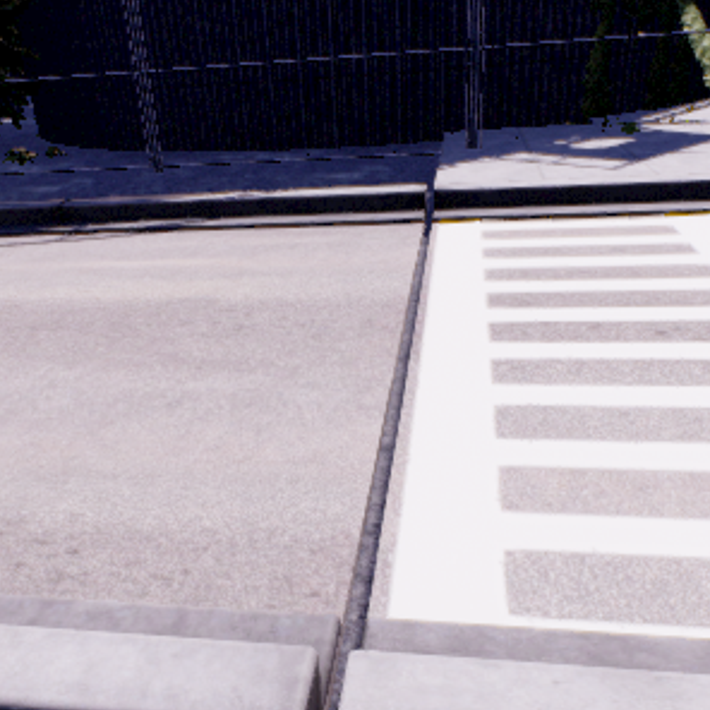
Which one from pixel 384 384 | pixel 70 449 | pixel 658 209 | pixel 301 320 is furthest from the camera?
pixel 658 209

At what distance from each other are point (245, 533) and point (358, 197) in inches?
251

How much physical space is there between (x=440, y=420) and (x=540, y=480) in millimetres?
792

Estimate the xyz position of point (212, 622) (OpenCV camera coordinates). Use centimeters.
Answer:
(-54, 101, 275)

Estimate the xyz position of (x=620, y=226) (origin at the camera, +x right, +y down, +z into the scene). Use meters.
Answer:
(2.69, -1.25, 8.20)

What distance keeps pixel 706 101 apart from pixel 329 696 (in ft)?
51.6

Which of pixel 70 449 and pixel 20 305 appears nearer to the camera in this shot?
pixel 70 449

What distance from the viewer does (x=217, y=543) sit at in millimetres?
3340

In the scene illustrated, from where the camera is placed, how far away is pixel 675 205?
863 cm

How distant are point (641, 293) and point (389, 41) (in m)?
8.69

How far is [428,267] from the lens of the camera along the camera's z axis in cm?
721

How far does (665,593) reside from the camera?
2.93 m

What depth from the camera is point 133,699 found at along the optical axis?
2142mm

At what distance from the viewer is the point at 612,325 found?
5612 mm

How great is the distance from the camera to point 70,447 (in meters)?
4.25

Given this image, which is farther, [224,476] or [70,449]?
[70,449]

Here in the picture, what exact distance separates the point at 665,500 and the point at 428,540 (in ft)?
3.69

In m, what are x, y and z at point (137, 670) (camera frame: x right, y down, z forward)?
(-0.67, 0.98, 2.25)

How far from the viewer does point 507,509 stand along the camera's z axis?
350cm

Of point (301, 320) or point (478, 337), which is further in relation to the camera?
point (301, 320)

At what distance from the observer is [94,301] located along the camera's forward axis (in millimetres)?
6809

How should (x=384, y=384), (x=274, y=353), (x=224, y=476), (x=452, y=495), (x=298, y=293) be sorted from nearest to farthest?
(x=452, y=495), (x=224, y=476), (x=384, y=384), (x=274, y=353), (x=298, y=293)

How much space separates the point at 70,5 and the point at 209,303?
1142 cm
